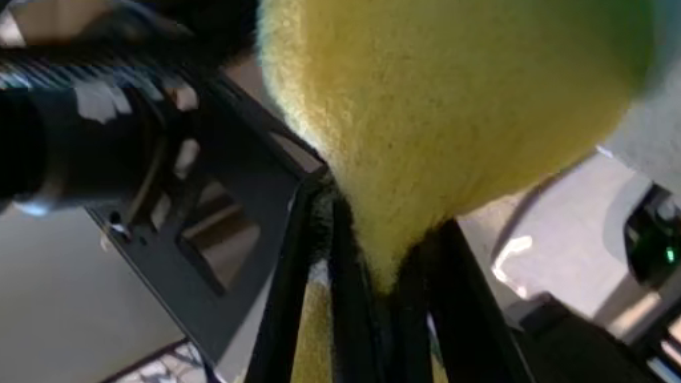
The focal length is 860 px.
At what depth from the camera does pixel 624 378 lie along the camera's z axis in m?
0.517

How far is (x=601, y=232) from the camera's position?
1.104 m

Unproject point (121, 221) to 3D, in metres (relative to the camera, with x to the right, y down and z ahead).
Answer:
(-0.146, 0.020, 0.561)

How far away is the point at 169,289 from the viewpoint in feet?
1.833

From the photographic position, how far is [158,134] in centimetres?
53.4

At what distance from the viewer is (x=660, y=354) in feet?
2.918

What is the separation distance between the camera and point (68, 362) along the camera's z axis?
5.961ft

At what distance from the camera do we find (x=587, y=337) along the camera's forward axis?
53.8 centimetres

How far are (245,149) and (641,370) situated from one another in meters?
0.285

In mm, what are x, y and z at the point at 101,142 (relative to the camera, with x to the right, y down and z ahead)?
(-145, -29, 508)

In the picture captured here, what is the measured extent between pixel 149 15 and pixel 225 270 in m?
0.393

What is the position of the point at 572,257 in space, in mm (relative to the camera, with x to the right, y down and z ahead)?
(298, 87, 1135)

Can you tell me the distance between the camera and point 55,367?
178.9cm

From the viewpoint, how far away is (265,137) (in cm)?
50.8
